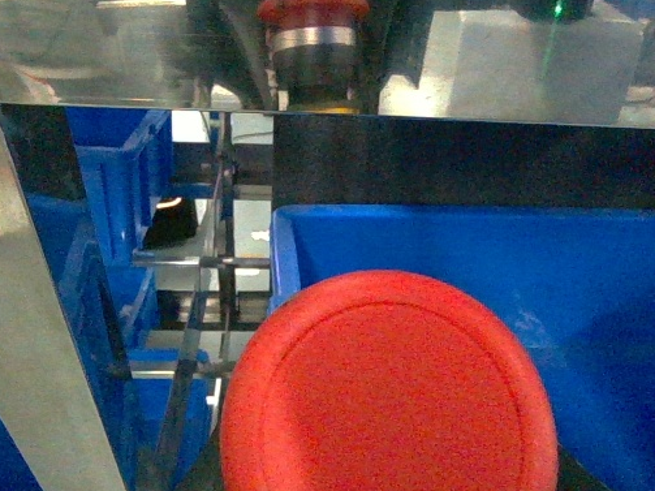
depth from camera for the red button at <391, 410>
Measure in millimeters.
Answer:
65 millimeters
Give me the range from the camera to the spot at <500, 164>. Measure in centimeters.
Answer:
45.9 centimeters
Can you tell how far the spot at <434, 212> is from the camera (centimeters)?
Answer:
45.7 centimeters
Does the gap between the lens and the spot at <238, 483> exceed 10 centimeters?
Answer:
no
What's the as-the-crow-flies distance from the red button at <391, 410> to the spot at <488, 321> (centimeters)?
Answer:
1.7 centimeters
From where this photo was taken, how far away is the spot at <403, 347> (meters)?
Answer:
0.066 meters
